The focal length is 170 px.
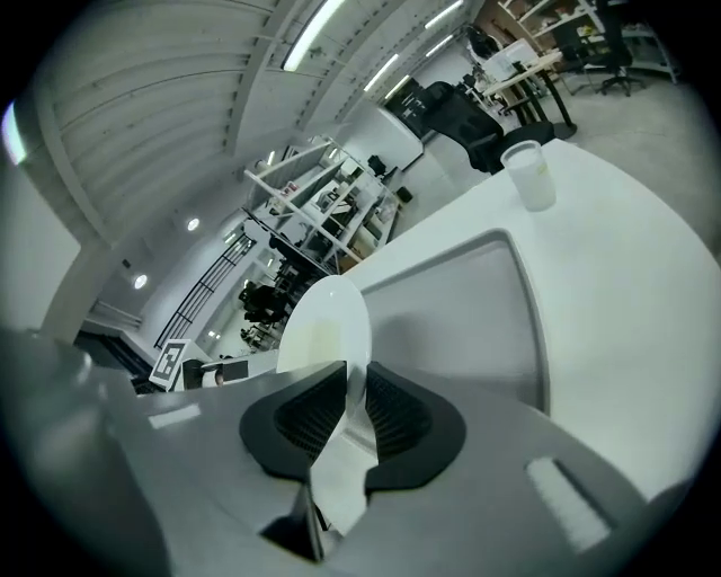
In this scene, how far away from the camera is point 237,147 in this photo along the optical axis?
1.352 m

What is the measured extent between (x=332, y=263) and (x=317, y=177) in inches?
36.29

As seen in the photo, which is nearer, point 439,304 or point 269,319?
point 439,304

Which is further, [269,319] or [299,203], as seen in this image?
[269,319]

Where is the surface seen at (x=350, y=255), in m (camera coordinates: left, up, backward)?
(0.086, 0.246, -1.504)

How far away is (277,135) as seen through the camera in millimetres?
1906

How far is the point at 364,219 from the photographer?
6.160 feet

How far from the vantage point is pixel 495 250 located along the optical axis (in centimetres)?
13.1

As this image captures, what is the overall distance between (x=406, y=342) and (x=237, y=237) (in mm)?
7394

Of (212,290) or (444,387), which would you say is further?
(212,290)

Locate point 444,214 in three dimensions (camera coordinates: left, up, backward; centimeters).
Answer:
(-15.3, 12.5, -28.1)

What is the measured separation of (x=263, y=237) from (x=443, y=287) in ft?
23.119

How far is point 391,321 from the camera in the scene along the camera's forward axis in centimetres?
19.6

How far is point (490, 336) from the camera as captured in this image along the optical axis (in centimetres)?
9.8

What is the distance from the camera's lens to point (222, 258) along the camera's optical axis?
5.008 m

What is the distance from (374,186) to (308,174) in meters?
1.006

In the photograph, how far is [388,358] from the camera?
164 millimetres
